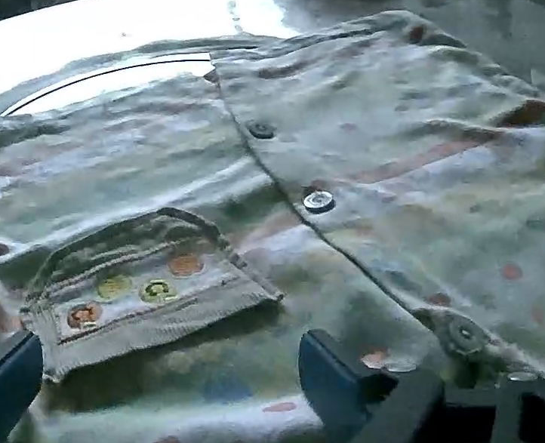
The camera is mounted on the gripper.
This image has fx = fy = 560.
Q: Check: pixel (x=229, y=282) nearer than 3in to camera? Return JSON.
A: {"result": false}
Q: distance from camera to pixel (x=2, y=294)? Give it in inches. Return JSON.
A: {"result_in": 7.7}
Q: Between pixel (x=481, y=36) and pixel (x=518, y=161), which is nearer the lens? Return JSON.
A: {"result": "pixel (x=518, y=161)"}
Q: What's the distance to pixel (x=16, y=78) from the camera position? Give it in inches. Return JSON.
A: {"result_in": 15.1}
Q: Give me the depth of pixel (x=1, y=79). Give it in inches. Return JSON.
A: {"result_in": 15.1}
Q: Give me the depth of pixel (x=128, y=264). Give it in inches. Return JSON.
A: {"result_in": 8.3}
